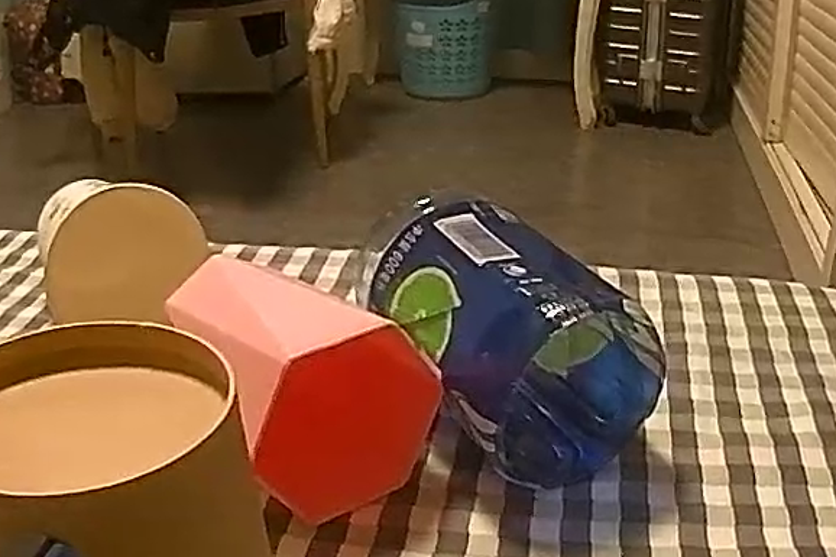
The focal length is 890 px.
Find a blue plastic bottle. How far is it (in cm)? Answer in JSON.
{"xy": [548, 363], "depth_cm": 25.6}
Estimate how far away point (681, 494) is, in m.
0.279
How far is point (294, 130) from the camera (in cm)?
222.9
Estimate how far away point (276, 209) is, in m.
1.791
